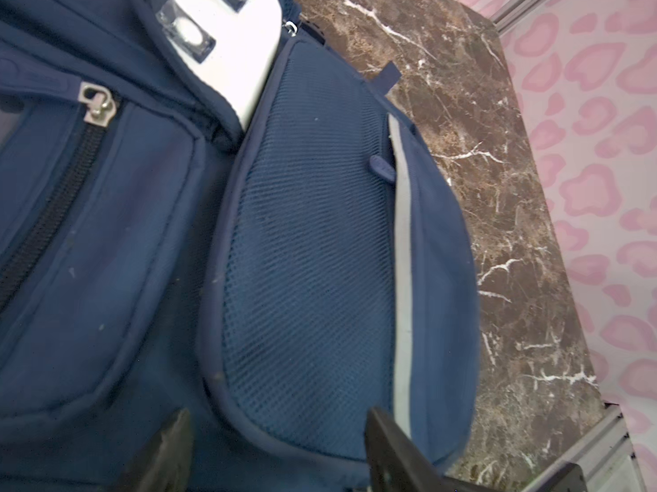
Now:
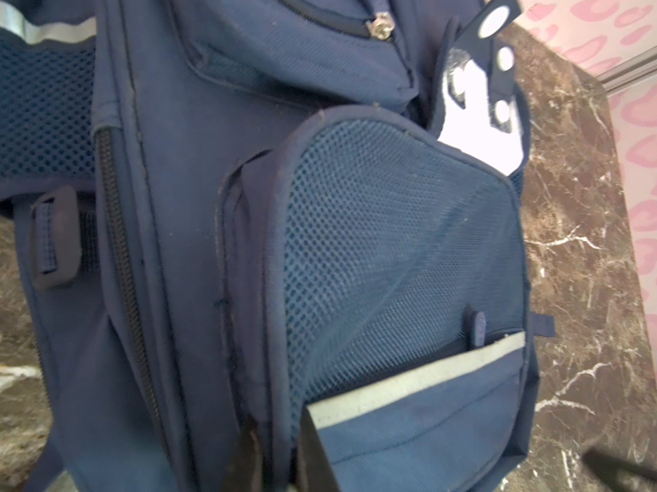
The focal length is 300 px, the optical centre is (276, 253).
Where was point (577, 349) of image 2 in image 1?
[490, 247]
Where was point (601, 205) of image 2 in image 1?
[501, 125]
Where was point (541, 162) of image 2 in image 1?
[439, 87]
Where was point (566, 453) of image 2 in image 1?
[486, 335]
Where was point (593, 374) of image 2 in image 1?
[506, 268]
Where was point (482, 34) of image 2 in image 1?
out of view
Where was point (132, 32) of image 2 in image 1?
out of view
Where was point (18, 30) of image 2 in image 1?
out of view
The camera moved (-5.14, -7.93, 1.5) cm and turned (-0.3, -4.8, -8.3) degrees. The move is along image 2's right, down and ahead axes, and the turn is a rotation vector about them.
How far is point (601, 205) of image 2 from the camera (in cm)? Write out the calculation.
Same point in image 1: (501, 125)
Lens distortion: small, but non-square pixels can throw off triangulation
Depth by eye ≈ 47.5 cm
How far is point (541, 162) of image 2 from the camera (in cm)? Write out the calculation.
Same point in image 1: (439, 87)
Lens distortion: small, but non-square pixels can throw off triangulation
Depth by eye ≈ 41.3 cm
